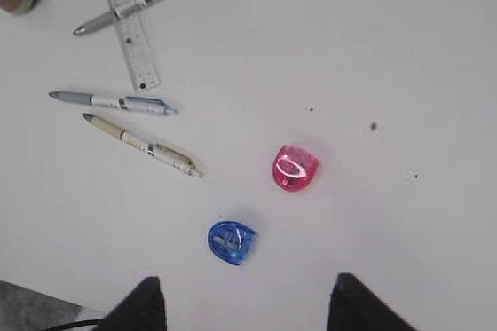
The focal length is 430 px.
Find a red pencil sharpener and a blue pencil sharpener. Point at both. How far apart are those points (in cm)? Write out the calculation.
Red pencil sharpener: pixel (295, 166), depth ~ 39.0 cm
Blue pencil sharpener: pixel (230, 239), depth ~ 39.8 cm
Offset in the image plane ~ 8.8 cm
Depth offset = 39.8 - 39.0 = 0.8 cm
Straight-line distance = sqrt(offset in the image plane**2 + depth offset**2) = sqrt(8.8**2 + 0.8**2) = 8.8 cm
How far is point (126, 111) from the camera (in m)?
0.45
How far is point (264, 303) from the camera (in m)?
0.40
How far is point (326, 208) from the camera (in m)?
0.40
